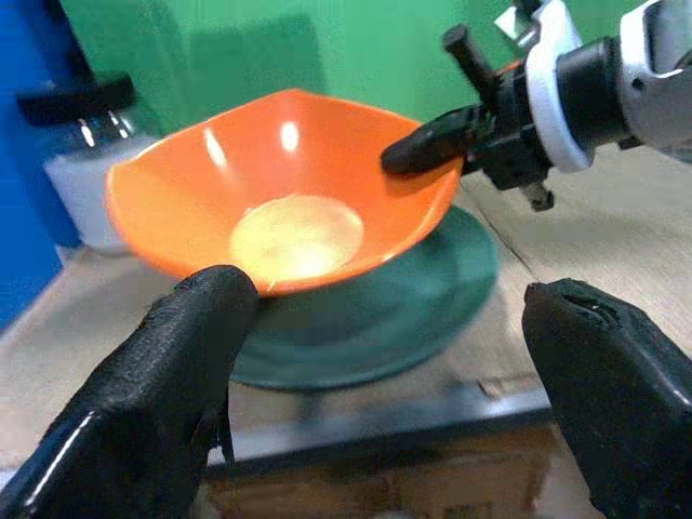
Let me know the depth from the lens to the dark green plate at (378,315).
29.7 cm
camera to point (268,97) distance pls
32.2 cm
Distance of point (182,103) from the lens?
46.3 cm
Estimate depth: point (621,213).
39.1 cm
